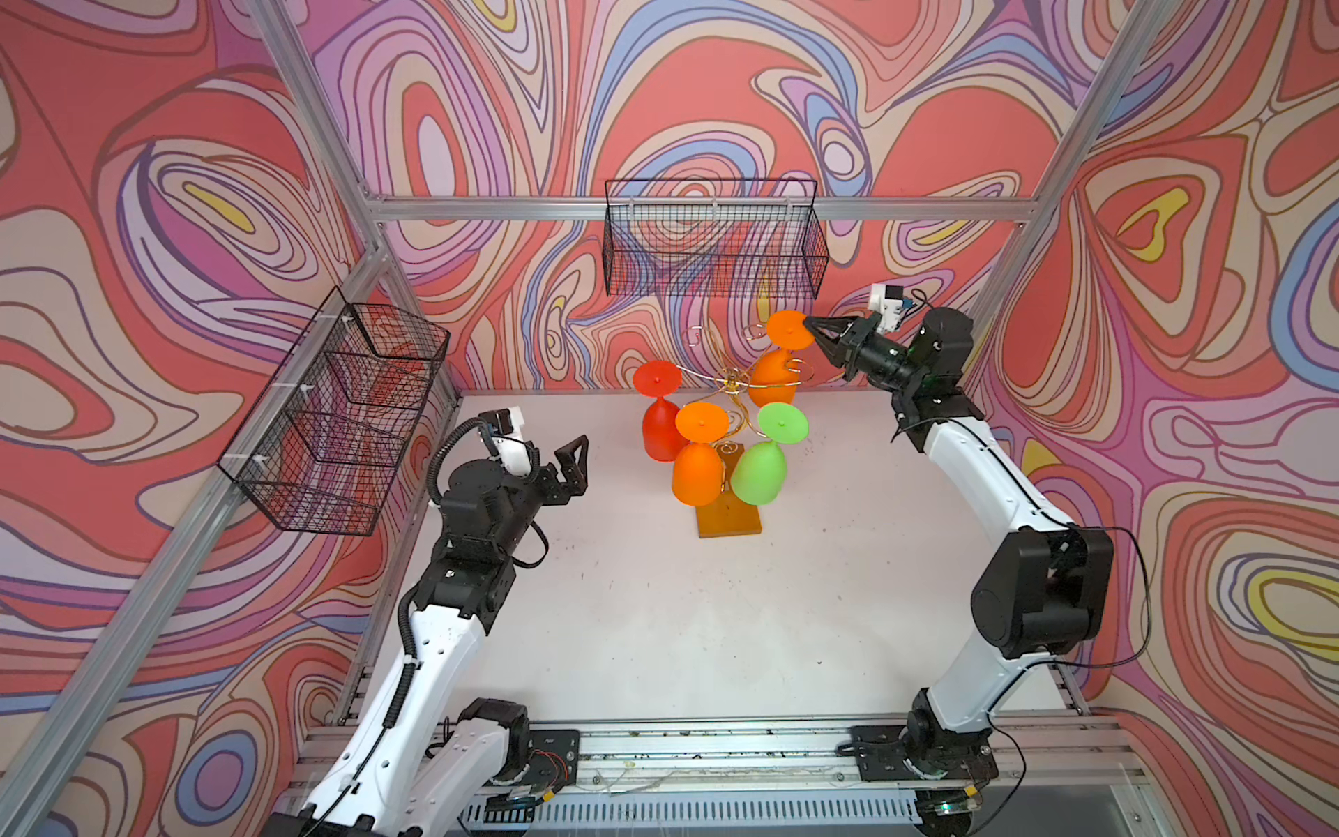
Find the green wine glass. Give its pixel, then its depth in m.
(758, 471), 0.800 m
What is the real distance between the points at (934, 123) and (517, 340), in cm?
90.5
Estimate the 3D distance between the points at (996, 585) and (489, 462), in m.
0.54
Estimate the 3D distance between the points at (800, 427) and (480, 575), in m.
0.47
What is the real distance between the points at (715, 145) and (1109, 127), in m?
0.62
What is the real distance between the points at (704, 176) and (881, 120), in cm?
30.7
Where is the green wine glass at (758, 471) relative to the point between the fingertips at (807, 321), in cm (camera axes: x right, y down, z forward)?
-7.2, 23.2, 1.5
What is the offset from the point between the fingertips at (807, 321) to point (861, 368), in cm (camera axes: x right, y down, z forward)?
6.6, 8.0, -4.9
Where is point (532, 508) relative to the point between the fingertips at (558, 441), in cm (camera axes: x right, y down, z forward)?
-0.8, 8.2, -10.6
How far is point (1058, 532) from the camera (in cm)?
48.9
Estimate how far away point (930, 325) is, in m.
0.64
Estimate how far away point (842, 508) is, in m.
1.06
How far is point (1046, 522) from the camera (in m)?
0.49
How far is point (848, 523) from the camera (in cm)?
101.1
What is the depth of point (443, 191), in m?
0.92
